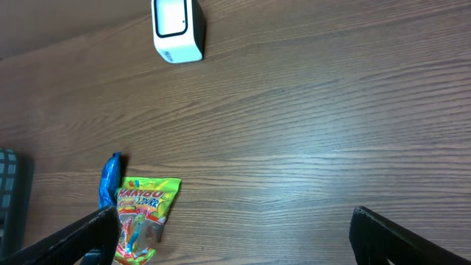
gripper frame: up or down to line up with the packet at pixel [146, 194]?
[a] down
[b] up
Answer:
[a]
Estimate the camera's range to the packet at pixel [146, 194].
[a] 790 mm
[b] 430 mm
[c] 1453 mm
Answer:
[b]
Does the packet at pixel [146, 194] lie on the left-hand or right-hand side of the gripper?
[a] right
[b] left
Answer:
[b]
